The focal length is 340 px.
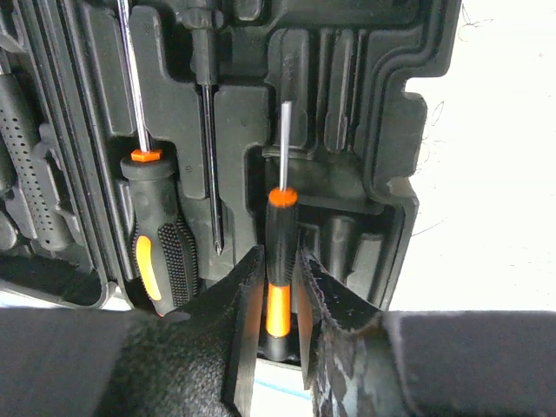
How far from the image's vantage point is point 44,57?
14.3cm

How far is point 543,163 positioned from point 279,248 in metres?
0.110

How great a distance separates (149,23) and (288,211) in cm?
9.1

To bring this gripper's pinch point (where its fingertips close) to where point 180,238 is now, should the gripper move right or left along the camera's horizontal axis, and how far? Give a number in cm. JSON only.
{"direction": "left", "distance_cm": 5.2}

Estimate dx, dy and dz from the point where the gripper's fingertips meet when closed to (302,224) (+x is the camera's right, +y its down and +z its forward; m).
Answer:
(0.010, -0.013, 0.002)

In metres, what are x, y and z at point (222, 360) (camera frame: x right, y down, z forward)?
(-0.010, 0.026, 0.060)

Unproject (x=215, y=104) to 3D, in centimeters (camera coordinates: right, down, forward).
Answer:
(-2.7, -4.4, 13.7)

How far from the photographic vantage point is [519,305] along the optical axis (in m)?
0.161

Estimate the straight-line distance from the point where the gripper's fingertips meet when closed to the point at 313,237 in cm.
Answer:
1.7

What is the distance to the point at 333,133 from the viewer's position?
126 mm

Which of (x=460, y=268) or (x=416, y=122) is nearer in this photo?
(x=416, y=122)

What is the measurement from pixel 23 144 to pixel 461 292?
24.5cm

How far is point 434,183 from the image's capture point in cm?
14.9

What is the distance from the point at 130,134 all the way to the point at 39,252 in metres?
0.151

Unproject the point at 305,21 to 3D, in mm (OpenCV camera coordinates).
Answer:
(9, -72, 128)

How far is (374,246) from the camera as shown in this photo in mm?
144

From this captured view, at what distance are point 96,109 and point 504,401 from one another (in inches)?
6.81

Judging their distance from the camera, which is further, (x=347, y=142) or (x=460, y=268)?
(x=460, y=268)

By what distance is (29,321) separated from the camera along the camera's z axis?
3.3 centimetres

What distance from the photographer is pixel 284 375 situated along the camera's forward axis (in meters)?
0.233

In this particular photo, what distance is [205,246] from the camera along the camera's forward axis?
183 millimetres

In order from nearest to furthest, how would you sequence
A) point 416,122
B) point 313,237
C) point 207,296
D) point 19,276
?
point 207,296
point 416,122
point 313,237
point 19,276

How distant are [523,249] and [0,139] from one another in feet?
0.894

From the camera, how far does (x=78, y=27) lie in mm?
138

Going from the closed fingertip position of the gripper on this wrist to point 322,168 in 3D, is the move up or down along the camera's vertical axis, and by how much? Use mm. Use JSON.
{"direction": "up", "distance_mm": 38}

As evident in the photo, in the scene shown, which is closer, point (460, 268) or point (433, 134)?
point (433, 134)

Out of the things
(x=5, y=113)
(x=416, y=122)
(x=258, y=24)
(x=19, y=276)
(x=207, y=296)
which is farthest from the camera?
(x=19, y=276)
